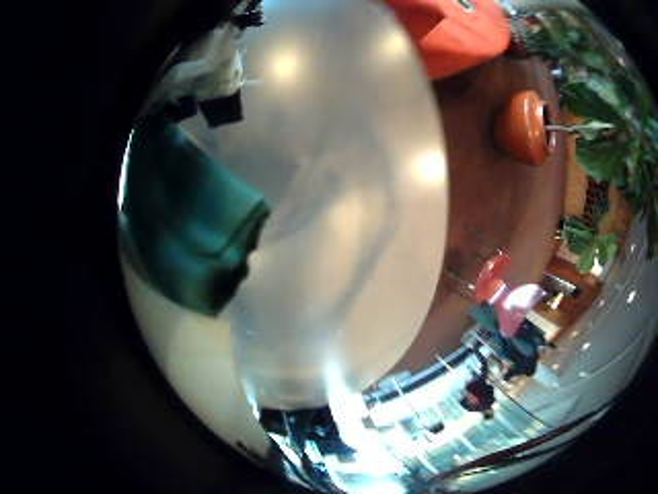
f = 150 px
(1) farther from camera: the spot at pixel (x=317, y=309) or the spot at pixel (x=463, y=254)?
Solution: the spot at pixel (x=463, y=254)
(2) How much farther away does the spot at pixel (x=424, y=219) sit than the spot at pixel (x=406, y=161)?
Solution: about 20 millimeters
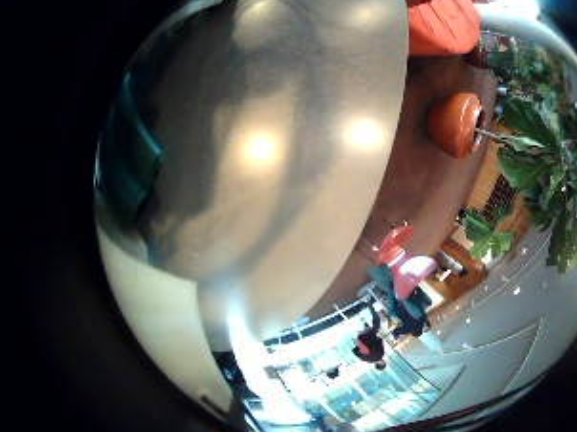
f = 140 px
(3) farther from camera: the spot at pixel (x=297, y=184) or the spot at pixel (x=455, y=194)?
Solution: the spot at pixel (x=455, y=194)
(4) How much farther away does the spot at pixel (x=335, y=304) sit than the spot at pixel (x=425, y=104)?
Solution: about 1921 millimeters
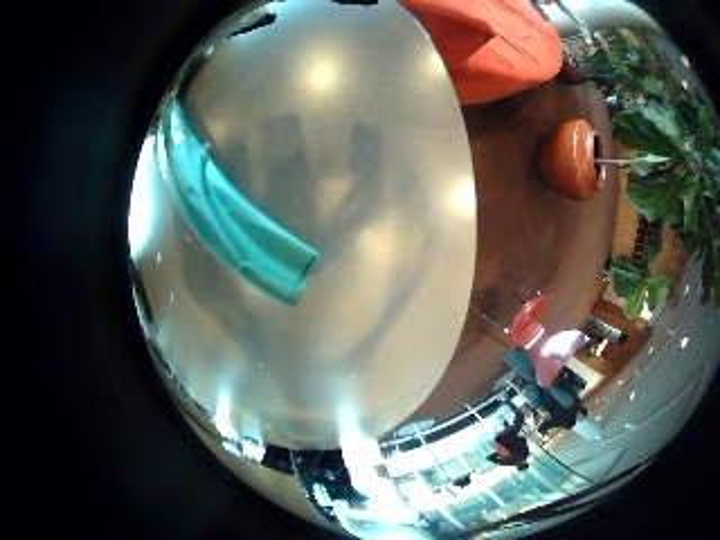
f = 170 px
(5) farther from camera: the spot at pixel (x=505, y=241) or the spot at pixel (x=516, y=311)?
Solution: the spot at pixel (x=516, y=311)
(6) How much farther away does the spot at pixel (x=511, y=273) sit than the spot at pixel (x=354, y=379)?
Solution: about 1302 millimeters
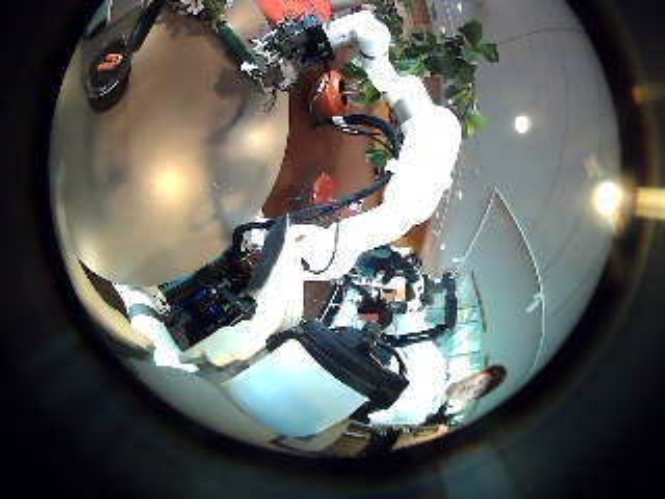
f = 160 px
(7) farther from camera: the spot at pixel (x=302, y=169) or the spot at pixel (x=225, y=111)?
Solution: the spot at pixel (x=302, y=169)
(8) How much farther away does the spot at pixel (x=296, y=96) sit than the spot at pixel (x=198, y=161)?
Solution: about 1547 millimeters
